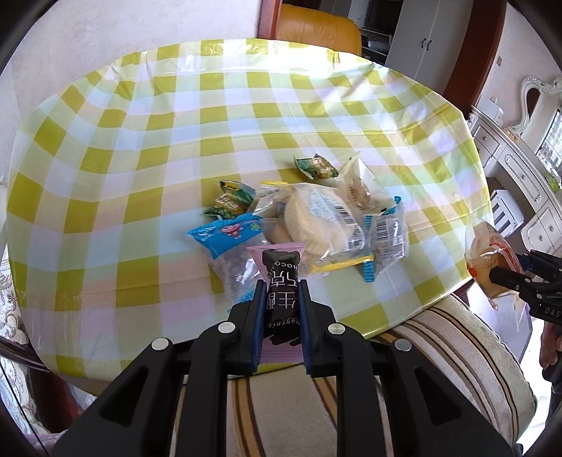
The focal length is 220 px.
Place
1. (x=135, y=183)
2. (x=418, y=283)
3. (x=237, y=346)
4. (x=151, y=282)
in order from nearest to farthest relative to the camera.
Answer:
(x=237, y=346) → (x=151, y=282) → (x=418, y=283) → (x=135, y=183)

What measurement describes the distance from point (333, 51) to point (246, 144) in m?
0.437

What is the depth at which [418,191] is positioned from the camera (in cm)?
34.7

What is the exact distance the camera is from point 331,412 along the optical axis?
117 mm

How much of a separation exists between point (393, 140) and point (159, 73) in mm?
574

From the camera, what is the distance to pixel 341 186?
286mm

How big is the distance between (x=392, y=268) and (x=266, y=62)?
0.541m

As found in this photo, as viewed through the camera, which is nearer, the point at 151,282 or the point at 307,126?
the point at 151,282

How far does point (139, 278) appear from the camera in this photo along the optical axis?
0.196 meters

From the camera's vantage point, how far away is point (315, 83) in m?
0.473

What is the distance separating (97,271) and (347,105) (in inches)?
23.59

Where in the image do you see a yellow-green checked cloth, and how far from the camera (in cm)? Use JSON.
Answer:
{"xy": [140, 140], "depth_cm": 31.7}

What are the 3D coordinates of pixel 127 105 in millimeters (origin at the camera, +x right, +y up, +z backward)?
(-340, 281, -321)

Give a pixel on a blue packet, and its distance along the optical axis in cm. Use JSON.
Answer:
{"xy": [228, 235], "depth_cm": 18.9}

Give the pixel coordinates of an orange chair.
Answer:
(316, 27)

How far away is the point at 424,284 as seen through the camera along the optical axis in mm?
236

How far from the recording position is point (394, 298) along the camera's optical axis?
0.728 ft

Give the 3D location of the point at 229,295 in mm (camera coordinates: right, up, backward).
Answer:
(-50, -59, -199)

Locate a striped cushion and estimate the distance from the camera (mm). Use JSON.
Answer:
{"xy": [438, 351], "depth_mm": 151}

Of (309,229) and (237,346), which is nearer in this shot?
(237,346)

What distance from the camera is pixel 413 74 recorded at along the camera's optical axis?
4.444 ft
